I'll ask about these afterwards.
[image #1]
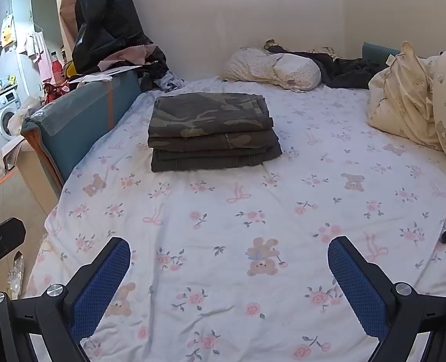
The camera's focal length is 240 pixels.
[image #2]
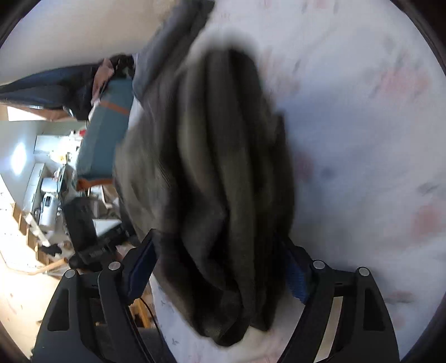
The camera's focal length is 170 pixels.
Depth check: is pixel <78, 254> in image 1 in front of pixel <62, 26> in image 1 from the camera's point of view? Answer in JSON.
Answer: {"answer": true}
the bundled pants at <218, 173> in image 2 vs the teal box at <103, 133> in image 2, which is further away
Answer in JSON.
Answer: {"answer": "teal box"}
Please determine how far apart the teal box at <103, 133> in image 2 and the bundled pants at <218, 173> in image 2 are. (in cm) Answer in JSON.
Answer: {"answer_cm": 65.4}
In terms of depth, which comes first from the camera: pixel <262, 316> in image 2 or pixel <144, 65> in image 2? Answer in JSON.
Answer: {"answer": "pixel <262, 316> in image 2"}
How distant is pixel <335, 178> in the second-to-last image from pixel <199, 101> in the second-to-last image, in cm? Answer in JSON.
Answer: {"answer_cm": 37.2}
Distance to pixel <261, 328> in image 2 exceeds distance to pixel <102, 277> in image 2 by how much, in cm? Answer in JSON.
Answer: {"answer_cm": 4.2}
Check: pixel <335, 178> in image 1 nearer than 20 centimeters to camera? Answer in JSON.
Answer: {"answer": false}
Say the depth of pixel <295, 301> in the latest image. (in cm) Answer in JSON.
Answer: {"answer_cm": 9.0}
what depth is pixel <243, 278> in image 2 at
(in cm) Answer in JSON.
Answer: {"answer_cm": 8.9}
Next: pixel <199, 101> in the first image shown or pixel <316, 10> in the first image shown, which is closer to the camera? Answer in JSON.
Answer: {"answer": "pixel <199, 101> in the first image shown"}
